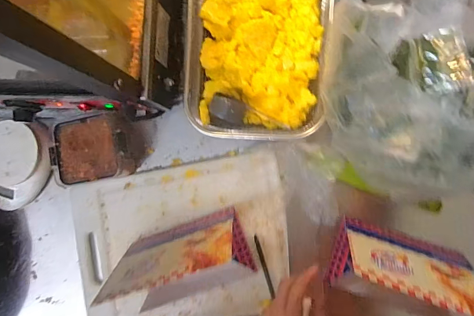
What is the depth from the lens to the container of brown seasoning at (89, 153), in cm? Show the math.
Opposite edges: (53, 154), (132, 139)
Actual span across the view ≈ 12.8 cm
Span in pixels = √((132 - 53)² + (154 - 139)²) = 80 px
Focal length ≈ 350 px
Distance = focal length × actual span / span in pixels = 350 × 12.8 / 80 = 56.0 cm
